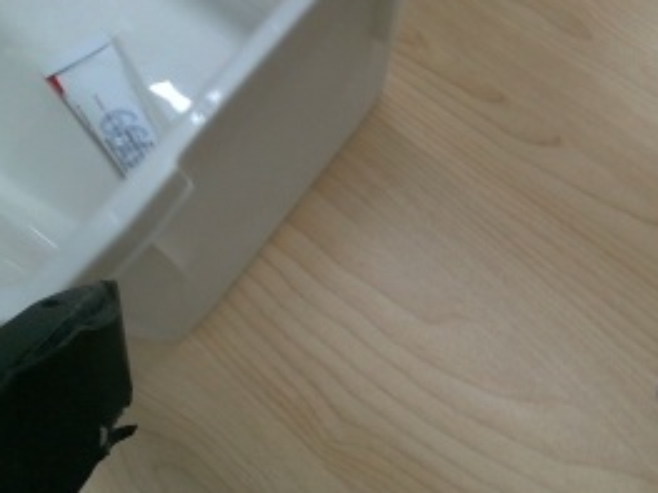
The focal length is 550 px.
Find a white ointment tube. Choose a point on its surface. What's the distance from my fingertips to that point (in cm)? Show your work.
Where the fingertips would meet: pixel (392, 299), depth ≈ 11.2 cm
White ointment tube: pixel (86, 76), depth ≈ 25.0 cm
Ahead = object depth - fingertip depth = 25.0 - 11.2 = 13.8 cm
Right of the fingertips ≈ -13.1 cm
Down from the fingertips ≈ -9.5 cm
Straight-line distance = √(ahead² + right² + down²) = √(13.8² + (-13.1)² + (-9.5)²) = 21.3 cm
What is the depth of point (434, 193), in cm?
24.5
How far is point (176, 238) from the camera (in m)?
0.155
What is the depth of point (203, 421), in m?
0.219
